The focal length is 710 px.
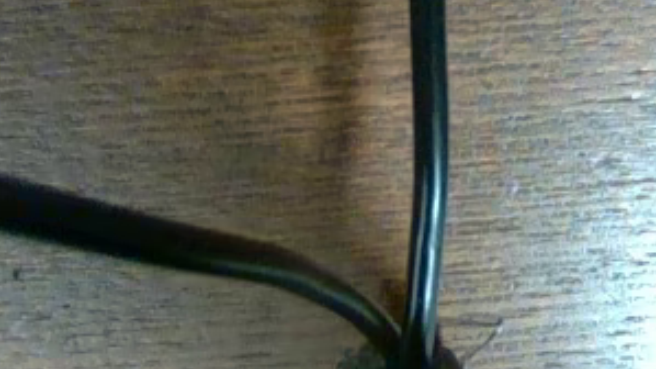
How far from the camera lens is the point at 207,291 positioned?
97 mm

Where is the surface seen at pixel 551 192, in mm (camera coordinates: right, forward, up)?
(28, 88, -1)

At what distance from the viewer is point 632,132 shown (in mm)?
83

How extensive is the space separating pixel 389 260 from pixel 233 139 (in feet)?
0.08

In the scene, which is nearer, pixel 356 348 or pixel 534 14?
pixel 534 14

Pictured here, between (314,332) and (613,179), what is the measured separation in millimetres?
44

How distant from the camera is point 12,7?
0.08 m

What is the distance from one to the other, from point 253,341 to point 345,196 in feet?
0.08

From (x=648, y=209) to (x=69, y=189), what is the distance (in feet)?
0.24

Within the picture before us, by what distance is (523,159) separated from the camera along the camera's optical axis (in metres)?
0.09

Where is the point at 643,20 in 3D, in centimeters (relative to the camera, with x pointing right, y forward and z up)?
(3.6, 7.7, 1.9)

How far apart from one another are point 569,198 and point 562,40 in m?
0.02

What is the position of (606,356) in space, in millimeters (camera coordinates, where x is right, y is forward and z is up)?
(39, 98, -24)

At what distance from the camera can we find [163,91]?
85 mm

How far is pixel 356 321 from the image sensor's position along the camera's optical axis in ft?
0.31

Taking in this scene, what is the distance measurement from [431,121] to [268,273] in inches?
1.13

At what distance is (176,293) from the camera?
9.7 cm

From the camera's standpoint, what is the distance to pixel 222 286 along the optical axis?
0.10 meters

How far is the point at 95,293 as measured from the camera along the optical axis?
98 mm
